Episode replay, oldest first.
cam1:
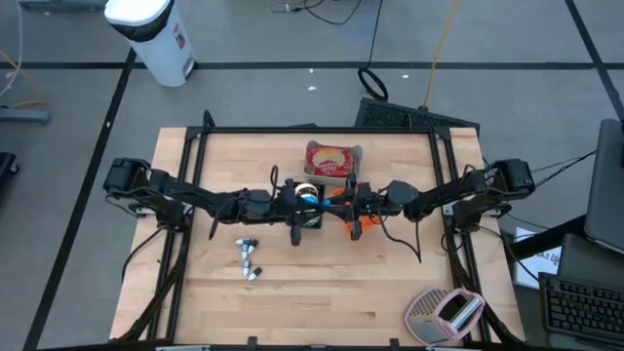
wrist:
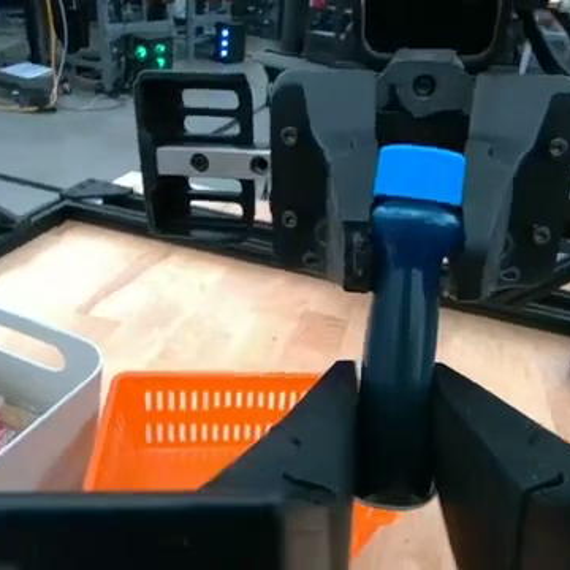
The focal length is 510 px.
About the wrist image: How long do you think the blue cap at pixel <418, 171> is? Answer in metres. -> About 0.017 meters.
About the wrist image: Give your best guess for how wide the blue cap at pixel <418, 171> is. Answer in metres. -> About 0.011 meters.
